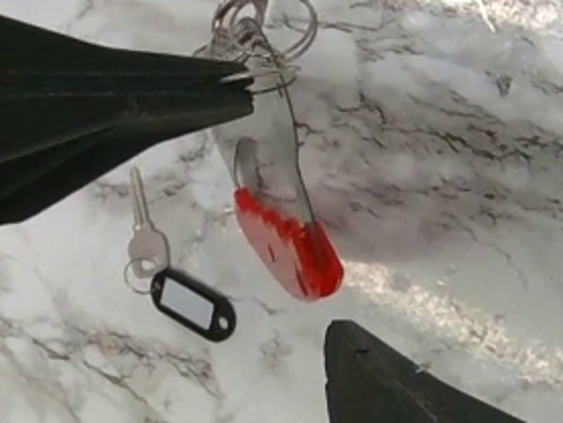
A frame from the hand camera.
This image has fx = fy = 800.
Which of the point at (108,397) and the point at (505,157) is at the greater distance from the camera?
The point at (108,397).
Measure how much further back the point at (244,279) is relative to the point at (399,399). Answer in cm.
24.6 cm.
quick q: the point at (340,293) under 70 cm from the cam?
Yep.
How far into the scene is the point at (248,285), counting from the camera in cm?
34.9 cm.
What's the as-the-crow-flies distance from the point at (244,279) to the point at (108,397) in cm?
11.0 cm.
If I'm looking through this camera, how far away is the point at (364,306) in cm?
31.9 cm.
